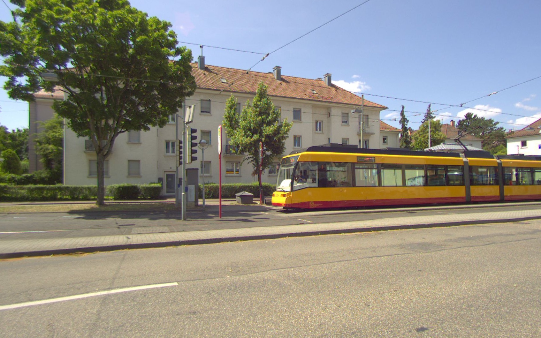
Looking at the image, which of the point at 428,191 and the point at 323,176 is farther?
the point at 428,191

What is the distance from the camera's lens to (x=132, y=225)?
33.9ft

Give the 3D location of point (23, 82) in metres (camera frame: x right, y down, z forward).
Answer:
(-11.94, -4.04, 15.09)

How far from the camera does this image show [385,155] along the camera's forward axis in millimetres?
17731

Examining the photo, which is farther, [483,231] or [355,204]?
[355,204]

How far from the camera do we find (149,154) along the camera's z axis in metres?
28.4

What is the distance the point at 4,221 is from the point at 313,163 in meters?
12.6

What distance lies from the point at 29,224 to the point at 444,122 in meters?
87.9

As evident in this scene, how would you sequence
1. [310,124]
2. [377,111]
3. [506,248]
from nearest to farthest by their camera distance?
[506,248] < [310,124] < [377,111]

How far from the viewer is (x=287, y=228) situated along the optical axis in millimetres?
8480

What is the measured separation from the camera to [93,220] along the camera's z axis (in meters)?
11.3

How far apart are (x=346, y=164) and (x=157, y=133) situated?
60.1 feet

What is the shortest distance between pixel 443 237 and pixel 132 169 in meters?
26.1

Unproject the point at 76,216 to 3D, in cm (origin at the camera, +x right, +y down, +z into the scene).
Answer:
(-786, 186, 1262)

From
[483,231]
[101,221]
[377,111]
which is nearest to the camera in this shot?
[483,231]

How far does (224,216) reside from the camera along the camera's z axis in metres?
12.8

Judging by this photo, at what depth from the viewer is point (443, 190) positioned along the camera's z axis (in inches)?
767

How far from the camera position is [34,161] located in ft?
128

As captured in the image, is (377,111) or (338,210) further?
(377,111)

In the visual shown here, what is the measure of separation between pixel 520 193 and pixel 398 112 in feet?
117

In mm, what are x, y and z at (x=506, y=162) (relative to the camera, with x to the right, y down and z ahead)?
(16528, -424, 22355)

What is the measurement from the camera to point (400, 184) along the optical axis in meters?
18.0

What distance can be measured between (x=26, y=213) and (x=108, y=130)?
5.30 m
